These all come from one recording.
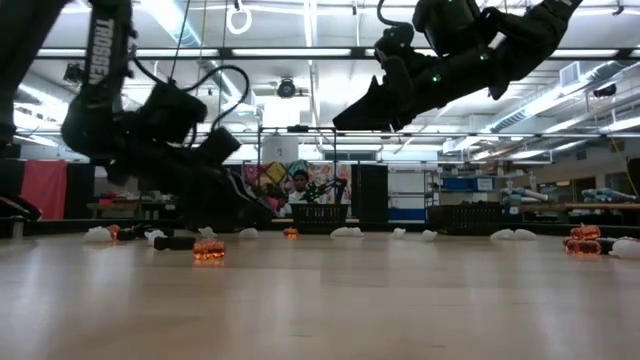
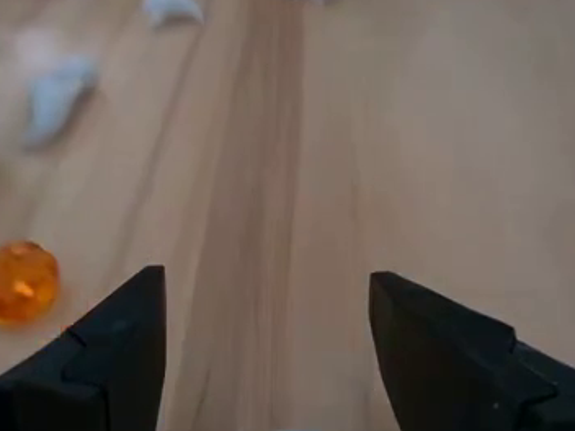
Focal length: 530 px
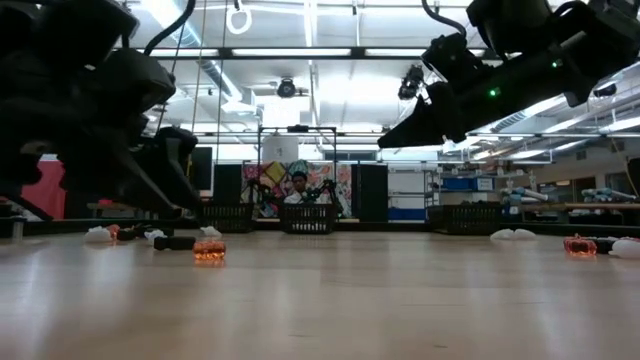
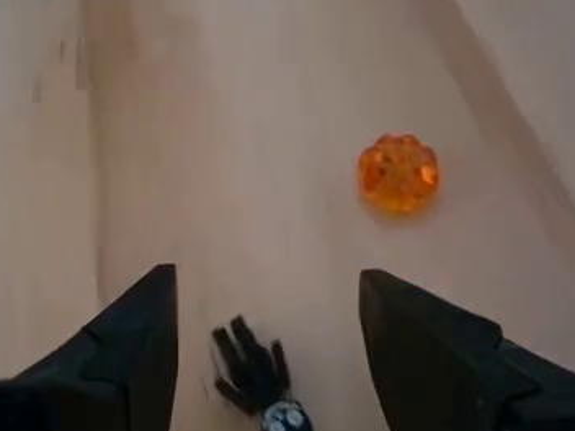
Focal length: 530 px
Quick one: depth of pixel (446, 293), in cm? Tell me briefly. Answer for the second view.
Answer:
About 14.2cm.
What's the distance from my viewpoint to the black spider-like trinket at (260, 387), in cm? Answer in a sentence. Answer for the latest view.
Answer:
Its depth is about 13.1cm.
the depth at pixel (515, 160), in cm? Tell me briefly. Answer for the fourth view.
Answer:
Maybe 16.6cm.
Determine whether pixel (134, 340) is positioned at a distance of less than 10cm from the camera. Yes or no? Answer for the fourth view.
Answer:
Yes.
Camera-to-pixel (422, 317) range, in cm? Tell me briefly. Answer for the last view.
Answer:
Looks like 8.5cm.
